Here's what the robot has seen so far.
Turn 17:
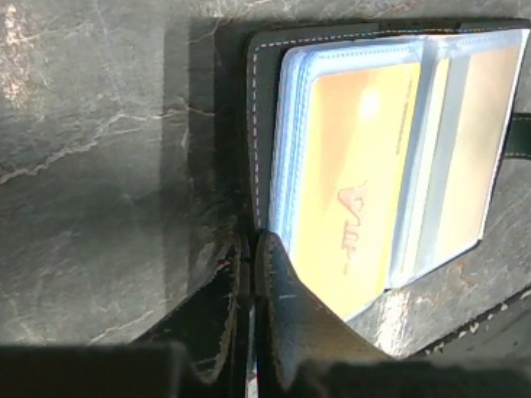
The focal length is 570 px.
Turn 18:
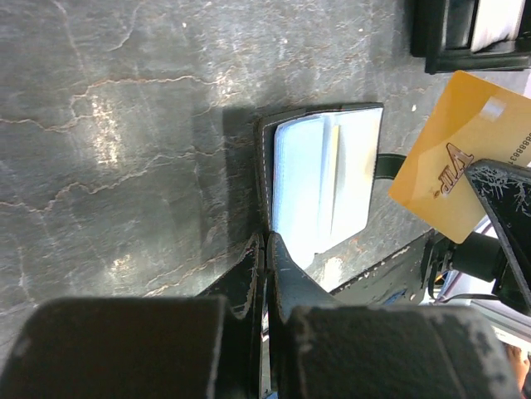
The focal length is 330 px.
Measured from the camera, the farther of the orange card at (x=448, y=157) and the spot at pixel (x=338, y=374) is the orange card at (x=448, y=157).
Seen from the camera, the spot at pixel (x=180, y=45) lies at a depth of 13 cm.
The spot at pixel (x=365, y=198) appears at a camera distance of 25 cm.
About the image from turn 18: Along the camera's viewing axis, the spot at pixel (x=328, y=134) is 19 cm out.
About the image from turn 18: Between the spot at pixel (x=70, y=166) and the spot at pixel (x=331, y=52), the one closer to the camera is the spot at pixel (x=70, y=166).
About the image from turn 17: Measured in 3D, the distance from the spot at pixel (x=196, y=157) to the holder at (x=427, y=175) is 9 cm.
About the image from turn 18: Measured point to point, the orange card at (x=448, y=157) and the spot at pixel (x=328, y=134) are 7 cm apart.
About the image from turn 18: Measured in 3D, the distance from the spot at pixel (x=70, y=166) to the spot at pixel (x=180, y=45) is 6 cm.
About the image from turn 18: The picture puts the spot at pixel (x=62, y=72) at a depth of 11 cm.
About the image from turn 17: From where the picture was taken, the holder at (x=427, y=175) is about 20 cm away.
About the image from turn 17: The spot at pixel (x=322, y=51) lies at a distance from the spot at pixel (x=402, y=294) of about 13 cm.
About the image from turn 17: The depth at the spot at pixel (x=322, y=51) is 15 cm.
